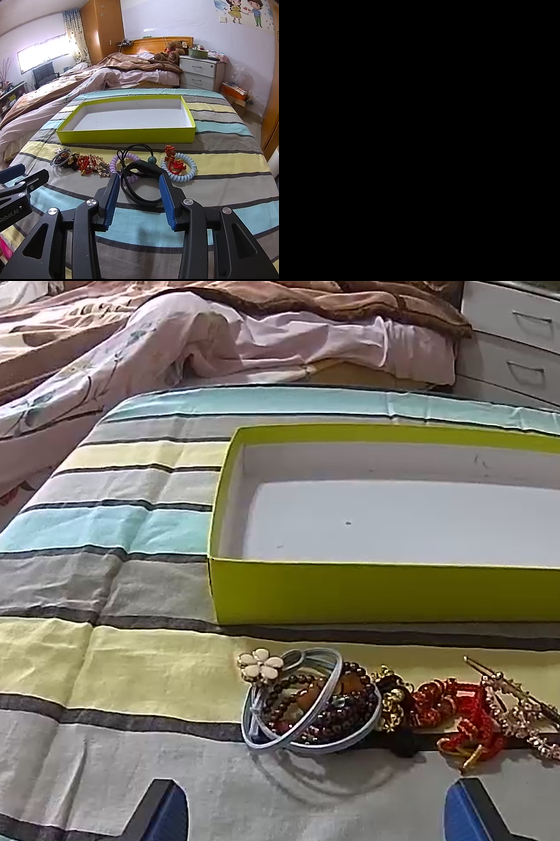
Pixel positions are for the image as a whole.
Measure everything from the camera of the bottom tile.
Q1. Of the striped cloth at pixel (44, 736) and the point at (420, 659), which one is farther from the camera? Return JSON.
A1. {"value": "point at (420, 659)"}

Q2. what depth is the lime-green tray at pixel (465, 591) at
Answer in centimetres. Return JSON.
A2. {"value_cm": 21.6}

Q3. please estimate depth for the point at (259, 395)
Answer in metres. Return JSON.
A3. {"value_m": 0.465}

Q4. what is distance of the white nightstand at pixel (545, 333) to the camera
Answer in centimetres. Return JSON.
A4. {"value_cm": 113.2}

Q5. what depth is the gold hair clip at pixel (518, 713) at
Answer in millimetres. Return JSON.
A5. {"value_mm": 180}

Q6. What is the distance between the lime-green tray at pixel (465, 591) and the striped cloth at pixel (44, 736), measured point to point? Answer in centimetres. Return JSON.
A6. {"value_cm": 17.9}

